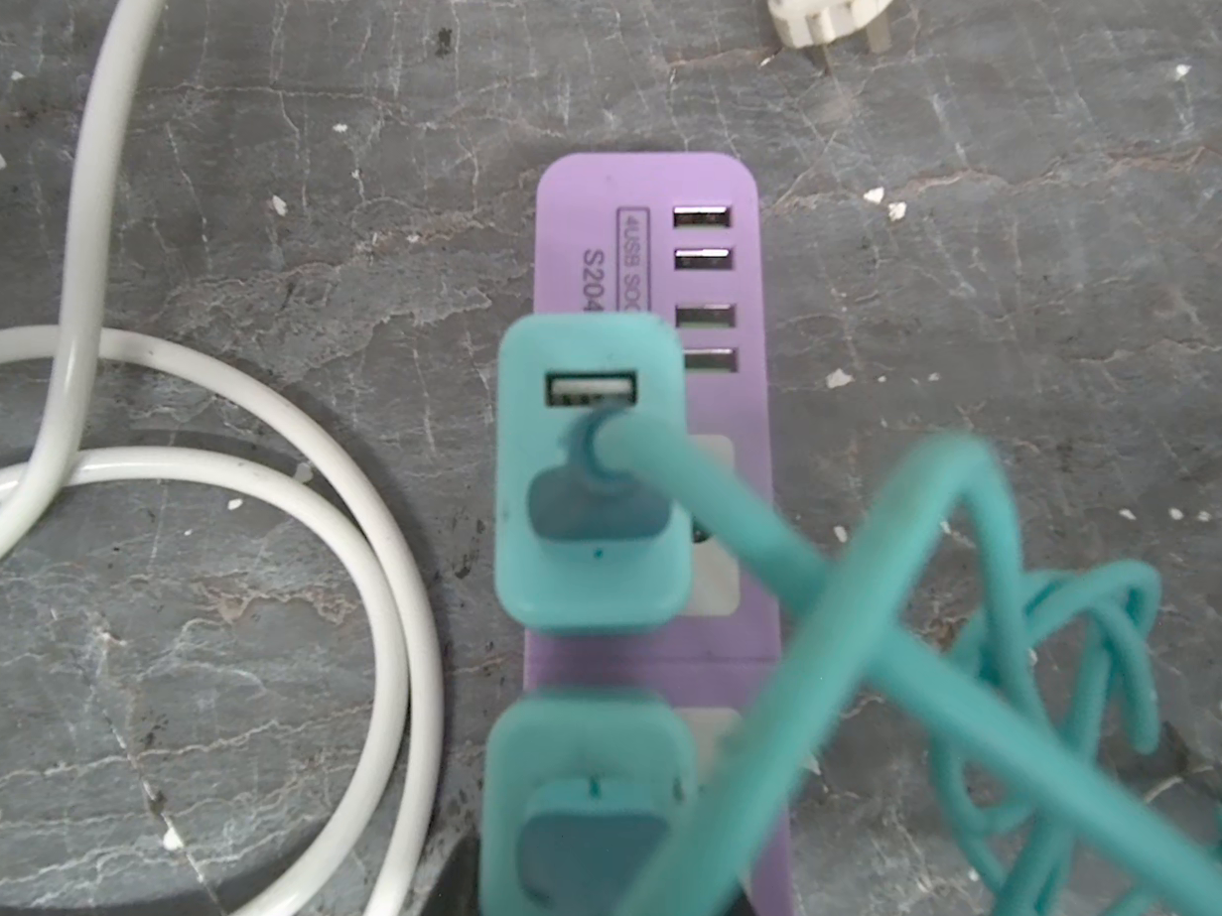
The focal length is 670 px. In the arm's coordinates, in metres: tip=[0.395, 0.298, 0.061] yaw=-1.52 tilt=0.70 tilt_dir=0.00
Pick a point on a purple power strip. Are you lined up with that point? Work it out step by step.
Purple power strip: pixel (651, 194)
Where the gripper would land if lowered vertically: (586, 869)
Gap right in the picture ≈ 0.015 m
Gap up in the picture ≈ 0.119 m
Picture right, in the arm's axes = (cos(yaw), sin(yaw)) = (cos(-1.52), sin(-1.52)) = (0.051, -0.999)
Picture up, in the arm's axes = (-sin(yaw), cos(yaw)) = (0.999, 0.051)
Move = gap right * picture right + gap up * picture up = 0.015 * (0.051, -0.999) + 0.119 * (0.999, 0.051) = (0.120, -0.009) m
Target = tip + move = (0.395, 0.298) + (0.120, -0.009) = (0.515, 0.289) m
Length of the move = sqrt(0.120^2 + (-0.009)^2) = 0.120 m
Lined up (within 0.02 m)? 0.120 >= 0.02, so no
